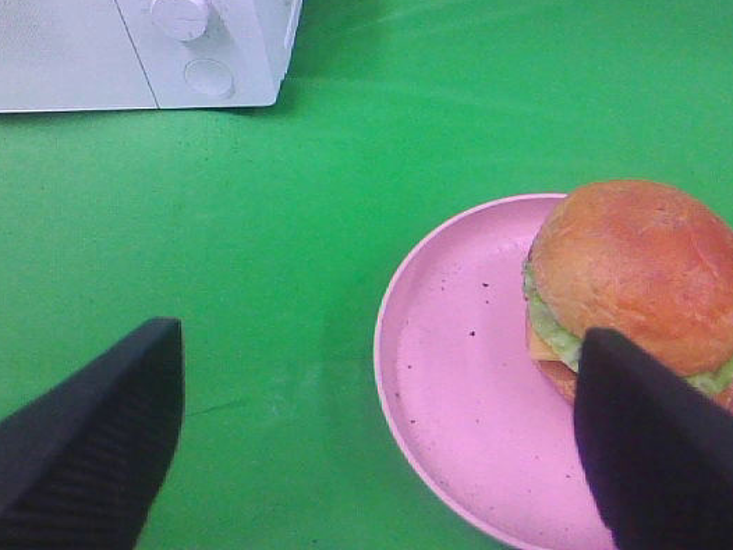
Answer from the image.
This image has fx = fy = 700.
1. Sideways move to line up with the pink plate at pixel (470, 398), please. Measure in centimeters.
Estimate: 4.9 cm to the right.
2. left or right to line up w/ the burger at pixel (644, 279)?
Right.
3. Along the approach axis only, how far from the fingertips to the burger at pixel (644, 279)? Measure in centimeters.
16.5 cm from the fingertips.
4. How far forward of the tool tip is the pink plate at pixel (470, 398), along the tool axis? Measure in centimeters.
20.9 cm in the pointing direction.
